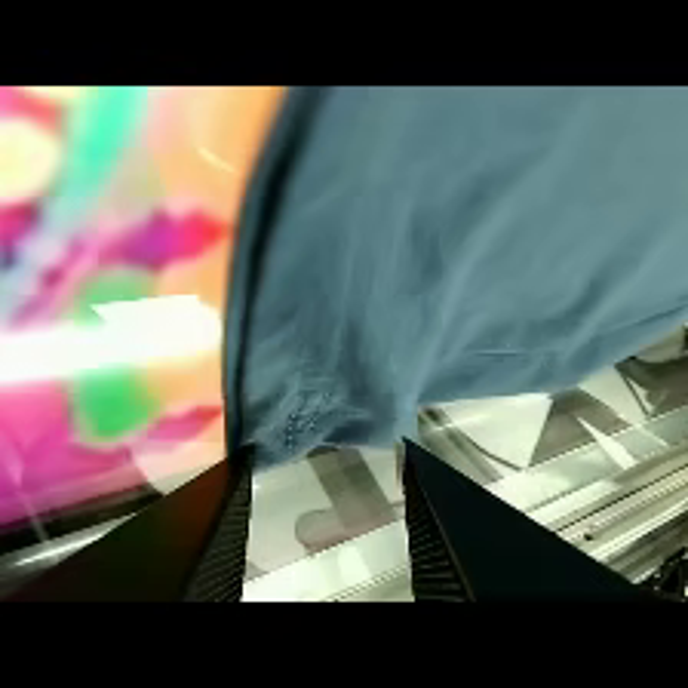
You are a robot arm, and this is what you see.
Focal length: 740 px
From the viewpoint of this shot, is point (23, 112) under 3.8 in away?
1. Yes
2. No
2.
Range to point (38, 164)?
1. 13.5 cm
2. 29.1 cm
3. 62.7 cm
1.
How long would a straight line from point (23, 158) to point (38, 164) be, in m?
0.003 m
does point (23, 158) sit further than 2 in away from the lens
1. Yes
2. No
1.
